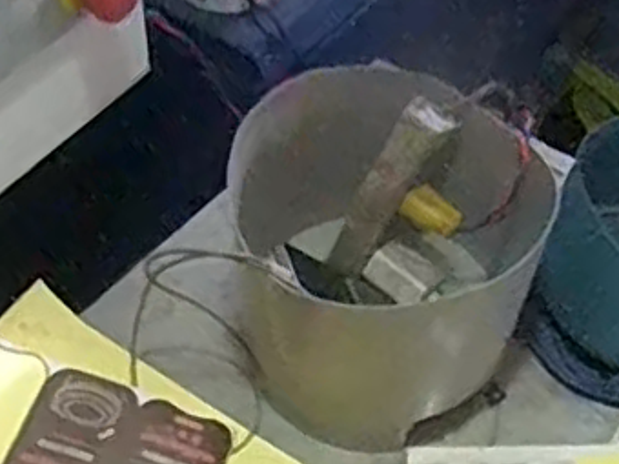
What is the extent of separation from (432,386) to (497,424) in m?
0.116

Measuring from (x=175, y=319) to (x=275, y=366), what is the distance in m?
0.152

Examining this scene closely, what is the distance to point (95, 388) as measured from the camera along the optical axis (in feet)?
2.503

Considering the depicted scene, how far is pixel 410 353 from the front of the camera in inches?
27.56

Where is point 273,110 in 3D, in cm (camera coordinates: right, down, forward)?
(-2.5, -8.6, 73.6)

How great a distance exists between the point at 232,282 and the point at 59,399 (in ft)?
0.573

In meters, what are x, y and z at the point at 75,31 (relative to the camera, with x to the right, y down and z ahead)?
(-0.151, -0.128, 0.668)

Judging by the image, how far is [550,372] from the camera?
840 mm

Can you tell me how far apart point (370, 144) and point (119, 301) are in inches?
10.50

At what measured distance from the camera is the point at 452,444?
0.787 metres

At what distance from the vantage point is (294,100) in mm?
739

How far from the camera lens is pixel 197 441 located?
2.467 feet

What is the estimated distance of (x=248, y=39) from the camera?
3.707ft

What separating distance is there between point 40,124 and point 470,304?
315 millimetres

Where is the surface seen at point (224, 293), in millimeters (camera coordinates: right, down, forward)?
(-71, 52, 850)

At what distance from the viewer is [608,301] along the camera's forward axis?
838 mm

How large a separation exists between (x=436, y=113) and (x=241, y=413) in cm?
27.7

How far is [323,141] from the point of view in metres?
0.765
